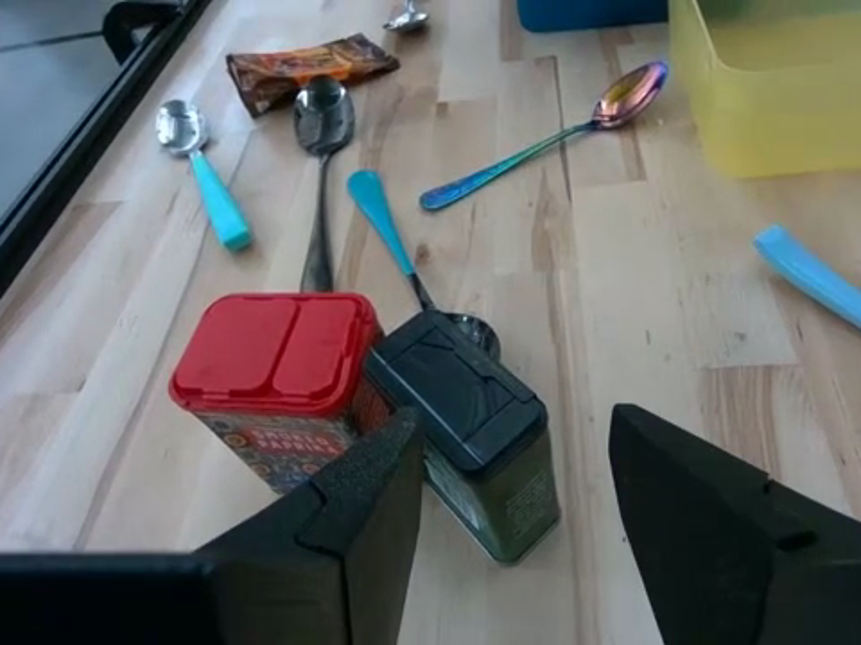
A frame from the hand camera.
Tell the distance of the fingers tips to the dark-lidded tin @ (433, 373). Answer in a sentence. The Euclidean distance from the gripper fingertips to the dark-lidded tin @ (433, 373) is 2.6 in.
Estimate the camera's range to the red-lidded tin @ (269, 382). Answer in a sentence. Seen from the camera, the red-lidded tin @ (269, 382) lies at a depth of 7.2 in.
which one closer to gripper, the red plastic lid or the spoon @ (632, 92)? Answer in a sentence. Given the red plastic lid and the spoon @ (632, 92), the closer one to the gripper is the red plastic lid.
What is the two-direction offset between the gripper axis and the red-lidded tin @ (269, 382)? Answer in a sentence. Aligning the claw with the red-lidded tin @ (269, 382) in the gripper's frame takes 2.8 in left and 0.9 in down.
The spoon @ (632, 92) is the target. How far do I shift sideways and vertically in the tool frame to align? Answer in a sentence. To center the spoon @ (632, 92) on the tool axis, the gripper moves 3.6 in right and 2.8 in up.
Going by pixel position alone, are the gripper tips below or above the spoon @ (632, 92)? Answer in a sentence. In the image, the gripper tips are below the spoon @ (632, 92).
